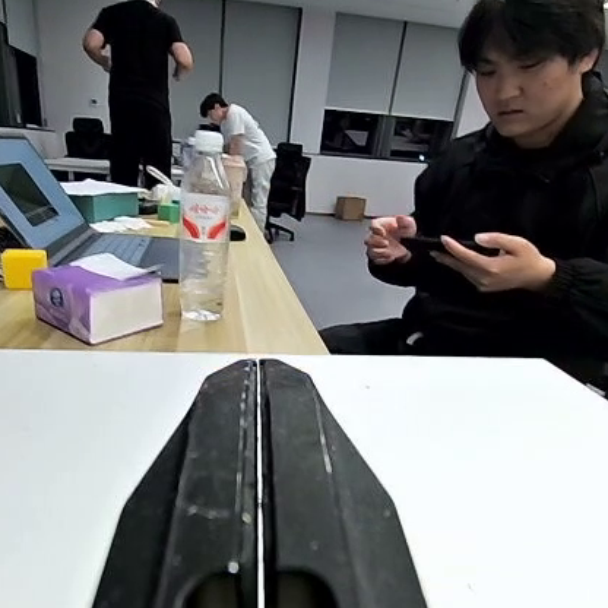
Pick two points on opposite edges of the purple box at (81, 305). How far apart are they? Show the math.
Actual size ≈ 14.8 cm
Edge pixels: (35, 305), (162, 305)
Apparent size = 162 - 35 = 127 px
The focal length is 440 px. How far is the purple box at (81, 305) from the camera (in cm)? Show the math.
Distance = focal length * actual size / apparent size = 440 * 14.8 / 127 = 51.3 cm
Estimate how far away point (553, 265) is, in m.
0.703
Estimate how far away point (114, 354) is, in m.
0.465
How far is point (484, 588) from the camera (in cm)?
24.5
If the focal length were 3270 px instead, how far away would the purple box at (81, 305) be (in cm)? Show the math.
Distance = focal length * actual size / apparent size = 3270 * 14.8 / 127 = 381.1 cm
